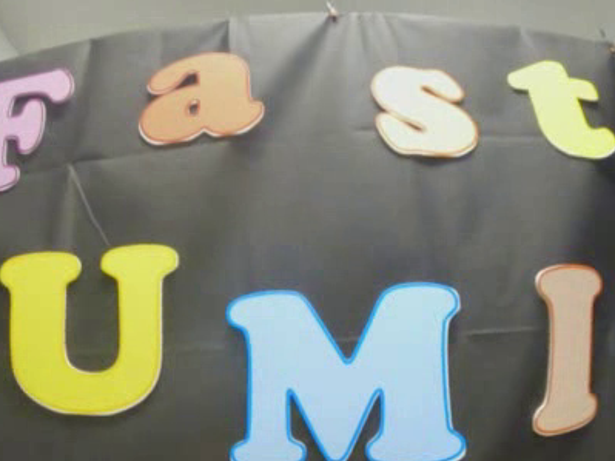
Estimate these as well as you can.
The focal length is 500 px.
Between the point at column 168, row 122 and the point at column 45, row 335, the lens is nearest to the point at column 45, row 335.
Measured from the camera, the point at column 215, row 56 is 104.3 cm away.
Between the point at column 137, row 252 and the point at column 215, row 137, the distance is 30.2 cm.
